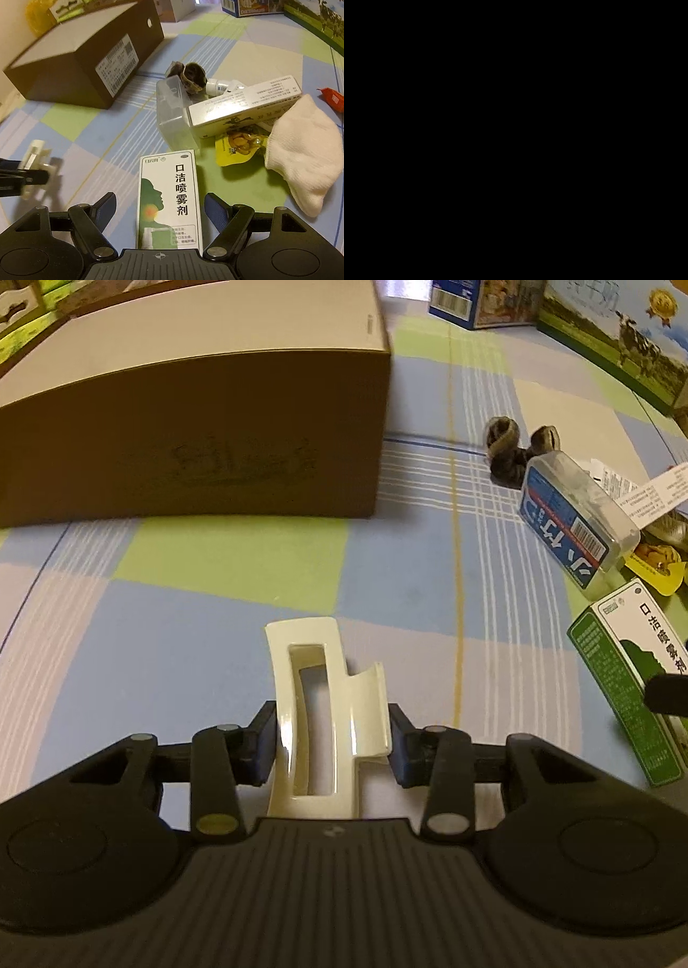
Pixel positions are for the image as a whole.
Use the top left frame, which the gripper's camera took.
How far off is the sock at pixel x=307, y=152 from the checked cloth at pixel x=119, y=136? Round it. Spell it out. Nine inches
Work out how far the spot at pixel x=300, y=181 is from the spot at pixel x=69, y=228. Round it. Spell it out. Six inches
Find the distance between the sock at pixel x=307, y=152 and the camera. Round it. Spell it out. Five inches
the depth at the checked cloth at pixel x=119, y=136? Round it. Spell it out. Ten inches
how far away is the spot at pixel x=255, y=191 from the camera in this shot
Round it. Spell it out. Seven inches
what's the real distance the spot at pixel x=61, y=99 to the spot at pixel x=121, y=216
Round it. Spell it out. Eleven inches
